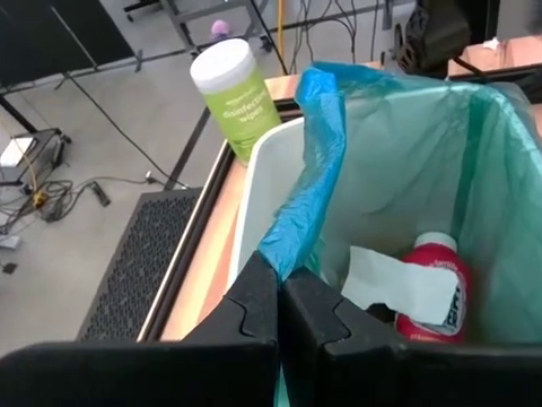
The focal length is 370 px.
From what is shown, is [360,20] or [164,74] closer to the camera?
[360,20]

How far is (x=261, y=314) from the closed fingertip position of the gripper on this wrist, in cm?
4.3

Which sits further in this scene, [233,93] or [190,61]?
[190,61]

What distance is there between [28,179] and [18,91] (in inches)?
80.47

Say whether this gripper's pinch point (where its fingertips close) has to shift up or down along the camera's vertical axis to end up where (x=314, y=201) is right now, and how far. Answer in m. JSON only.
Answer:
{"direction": "up", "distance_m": 0.021}

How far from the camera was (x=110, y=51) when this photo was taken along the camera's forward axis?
3.279 m

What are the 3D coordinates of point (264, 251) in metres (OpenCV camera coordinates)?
(-0.002, 0.013, 0.099)

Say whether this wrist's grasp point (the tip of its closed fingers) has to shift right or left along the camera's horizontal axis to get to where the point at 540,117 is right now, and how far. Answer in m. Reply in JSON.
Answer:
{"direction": "right", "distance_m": 0.404}

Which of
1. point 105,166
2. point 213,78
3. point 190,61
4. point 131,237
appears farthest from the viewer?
point 190,61

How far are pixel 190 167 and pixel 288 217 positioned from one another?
2047 millimetres

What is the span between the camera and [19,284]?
1.953m

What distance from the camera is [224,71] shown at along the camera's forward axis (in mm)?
570

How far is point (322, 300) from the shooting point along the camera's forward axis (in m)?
0.074

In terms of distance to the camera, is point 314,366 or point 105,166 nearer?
point 314,366

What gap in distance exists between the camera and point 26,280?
195.6 centimetres

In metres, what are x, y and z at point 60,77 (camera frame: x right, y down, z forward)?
(-2.258, -1.350, 3.749)

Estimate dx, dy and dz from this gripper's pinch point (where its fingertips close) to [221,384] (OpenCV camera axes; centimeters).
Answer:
(-0.7, -0.3, -7.5)

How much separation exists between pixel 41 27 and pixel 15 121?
87.4 cm

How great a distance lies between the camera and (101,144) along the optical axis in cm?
265.0

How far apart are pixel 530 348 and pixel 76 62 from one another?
4.123m

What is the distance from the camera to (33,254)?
6.846ft

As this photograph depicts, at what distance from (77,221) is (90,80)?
6.496 feet

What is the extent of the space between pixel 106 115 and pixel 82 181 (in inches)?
24.87

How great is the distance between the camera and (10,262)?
210.7 cm

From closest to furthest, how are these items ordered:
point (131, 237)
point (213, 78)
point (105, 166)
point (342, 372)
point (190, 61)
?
1. point (342, 372)
2. point (213, 78)
3. point (131, 237)
4. point (105, 166)
5. point (190, 61)

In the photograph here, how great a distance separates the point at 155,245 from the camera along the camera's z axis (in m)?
0.961

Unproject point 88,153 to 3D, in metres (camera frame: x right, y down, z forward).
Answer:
(-1.363, -0.375, 2.632)
